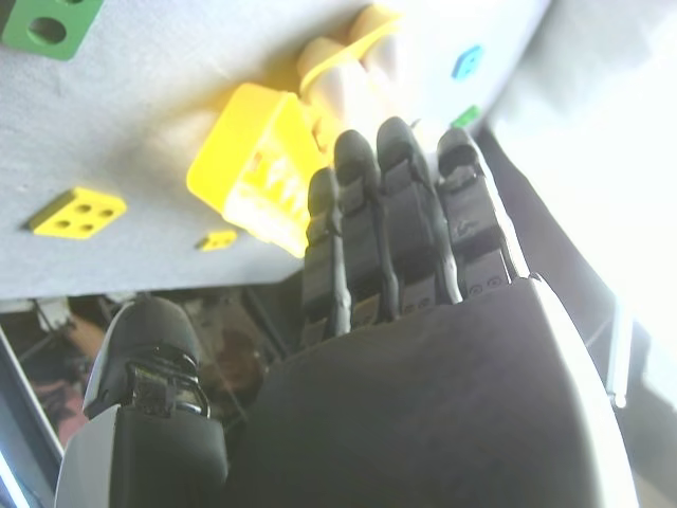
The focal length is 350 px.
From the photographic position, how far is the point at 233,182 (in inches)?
8.01

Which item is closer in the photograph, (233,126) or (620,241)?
(233,126)

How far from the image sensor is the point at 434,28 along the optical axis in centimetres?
28.4

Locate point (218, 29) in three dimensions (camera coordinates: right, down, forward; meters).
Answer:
(-0.074, -0.124, 0.178)

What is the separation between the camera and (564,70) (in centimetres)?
46.0

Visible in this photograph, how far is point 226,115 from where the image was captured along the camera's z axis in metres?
0.216

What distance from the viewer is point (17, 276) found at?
0.258 m

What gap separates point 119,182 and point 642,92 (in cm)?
56.3

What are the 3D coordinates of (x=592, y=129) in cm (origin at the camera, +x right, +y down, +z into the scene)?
(33.3, -20.3, 49.8)

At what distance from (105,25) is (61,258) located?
206mm

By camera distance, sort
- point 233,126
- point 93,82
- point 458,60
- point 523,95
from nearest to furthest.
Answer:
point 93,82 < point 233,126 < point 458,60 < point 523,95

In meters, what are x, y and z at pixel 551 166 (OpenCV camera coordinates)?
(0.325, -0.177, 0.595)

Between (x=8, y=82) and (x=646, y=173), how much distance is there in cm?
65.6

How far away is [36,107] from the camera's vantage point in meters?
0.159

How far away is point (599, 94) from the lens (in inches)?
17.96

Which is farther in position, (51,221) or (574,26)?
(574,26)

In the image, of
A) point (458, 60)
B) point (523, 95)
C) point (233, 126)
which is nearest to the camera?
point (233, 126)

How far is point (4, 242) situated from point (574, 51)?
59.8cm

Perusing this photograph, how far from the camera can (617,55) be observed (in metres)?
0.402

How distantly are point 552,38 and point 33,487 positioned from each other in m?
0.773

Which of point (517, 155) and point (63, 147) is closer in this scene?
point (63, 147)

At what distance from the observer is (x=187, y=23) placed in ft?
0.545

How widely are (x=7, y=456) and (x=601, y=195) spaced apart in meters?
0.844
